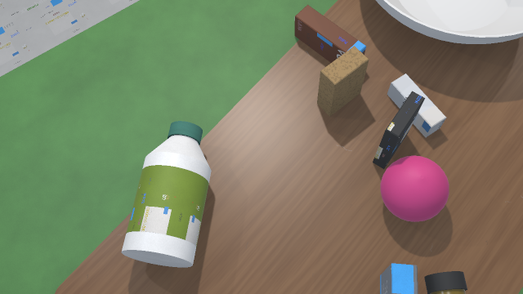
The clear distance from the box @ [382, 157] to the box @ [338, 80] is 5.0 centimeters.
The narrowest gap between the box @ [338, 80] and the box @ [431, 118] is 2.6 centimeters.
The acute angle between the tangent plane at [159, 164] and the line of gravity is 74°.
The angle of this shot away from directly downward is 24°.
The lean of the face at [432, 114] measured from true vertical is 90°.
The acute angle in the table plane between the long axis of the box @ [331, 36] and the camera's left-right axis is 44°.
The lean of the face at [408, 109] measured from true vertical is 90°.
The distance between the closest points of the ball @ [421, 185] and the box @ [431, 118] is 3.7 centimeters.
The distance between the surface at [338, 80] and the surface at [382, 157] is 8.0 centimeters.
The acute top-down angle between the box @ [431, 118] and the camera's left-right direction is 57°.
